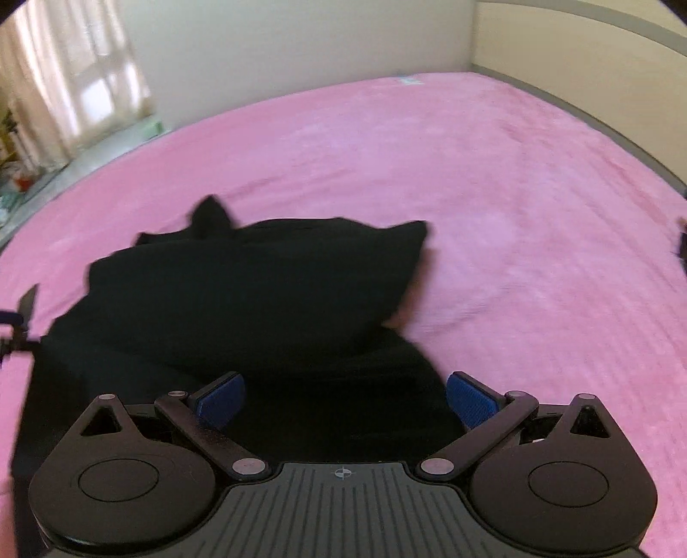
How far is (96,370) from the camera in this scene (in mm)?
202

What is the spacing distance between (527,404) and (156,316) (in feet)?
0.944

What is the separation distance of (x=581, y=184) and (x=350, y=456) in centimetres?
42.6

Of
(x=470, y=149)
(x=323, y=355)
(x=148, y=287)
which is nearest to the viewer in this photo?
(x=323, y=355)

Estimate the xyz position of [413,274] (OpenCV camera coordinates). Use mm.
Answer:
(52, -20, 248)

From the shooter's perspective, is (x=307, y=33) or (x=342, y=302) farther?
(x=307, y=33)

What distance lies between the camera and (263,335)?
0.748 ft

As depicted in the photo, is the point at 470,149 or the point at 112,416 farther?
the point at 470,149

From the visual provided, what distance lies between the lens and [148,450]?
0.056m

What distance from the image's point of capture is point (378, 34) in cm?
72.7

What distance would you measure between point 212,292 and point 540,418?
255 millimetres

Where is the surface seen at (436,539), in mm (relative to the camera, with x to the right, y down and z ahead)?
(14, 39, 40)

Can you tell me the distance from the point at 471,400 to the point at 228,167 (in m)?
0.495

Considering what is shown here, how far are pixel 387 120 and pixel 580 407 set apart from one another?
1.795ft

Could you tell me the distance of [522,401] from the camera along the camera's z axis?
85 millimetres

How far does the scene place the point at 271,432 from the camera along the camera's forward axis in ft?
0.530

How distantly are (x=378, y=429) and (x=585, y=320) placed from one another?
18.4 centimetres

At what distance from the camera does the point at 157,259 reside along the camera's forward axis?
11.55 inches

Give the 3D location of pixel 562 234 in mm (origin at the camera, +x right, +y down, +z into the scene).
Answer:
(215, -65, 264)

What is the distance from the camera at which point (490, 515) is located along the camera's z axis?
0.043 m

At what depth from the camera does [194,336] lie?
0.238m

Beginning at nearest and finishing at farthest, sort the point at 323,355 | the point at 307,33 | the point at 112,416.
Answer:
1. the point at 112,416
2. the point at 323,355
3. the point at 307,33

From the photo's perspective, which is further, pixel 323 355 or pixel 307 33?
pixel 307 33
